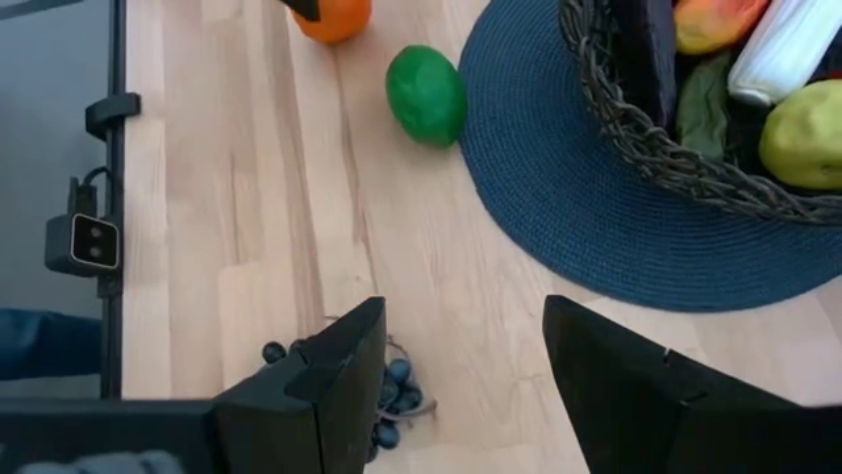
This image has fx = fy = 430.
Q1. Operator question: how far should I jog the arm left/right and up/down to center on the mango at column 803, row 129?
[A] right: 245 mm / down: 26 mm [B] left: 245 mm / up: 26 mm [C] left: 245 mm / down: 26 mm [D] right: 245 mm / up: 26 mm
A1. [D] right: 245 mm / up: 26 mm

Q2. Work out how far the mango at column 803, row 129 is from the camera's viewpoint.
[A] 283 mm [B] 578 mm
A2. [A] 283 mm

